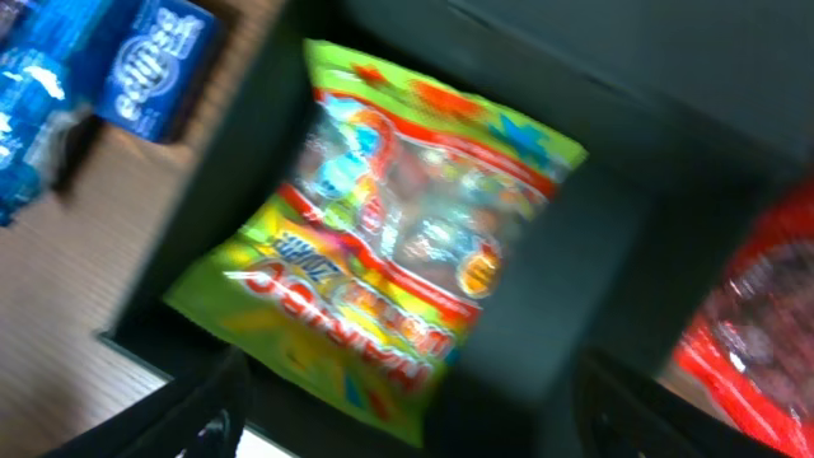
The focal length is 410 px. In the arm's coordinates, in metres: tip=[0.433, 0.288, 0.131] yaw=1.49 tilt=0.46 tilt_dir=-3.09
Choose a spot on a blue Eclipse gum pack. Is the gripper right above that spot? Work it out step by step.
Blue Eclipse gum pack: pixel (165, 51)
Spot straight below the gripper: (419, 302)
Error right in the image: about -0.136 m
Error up in the image: about 0.130 m
Image right, in the arm's axes = (cos(yaw), sin(yaw)) = (cos(1.49), sin(1.49)) = (0.081, 0.997)
Image up, in the arm's axes = (-sin(yaw), cos(yaw)) = (-0.997, 0.081)
Move = error right * image right + error up * image up = -0.136 * (0.081, 0.997) + 0.130 * (-0.997, 0.081) = (-0.141, -0.125) m
Goal = tip + move = (0.433, 0.288) + (-0.141, -0.125) = (0.292, 0.163) m
Distance to move = sqrt((-0.141)^2 + (-0.125)^2) = 0.188 m
Lined up (within 0.02 m)? 0.188 >= 0.02, so no
